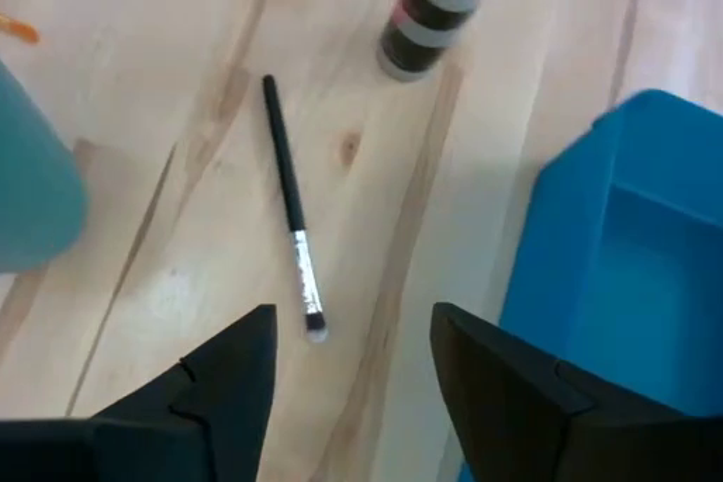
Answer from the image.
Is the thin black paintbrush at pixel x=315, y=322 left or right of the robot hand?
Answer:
Left.
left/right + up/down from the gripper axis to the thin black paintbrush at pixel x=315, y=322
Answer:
Left 13 mm and down 54 mm.
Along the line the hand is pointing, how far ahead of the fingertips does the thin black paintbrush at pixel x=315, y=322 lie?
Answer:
About 99 mm.
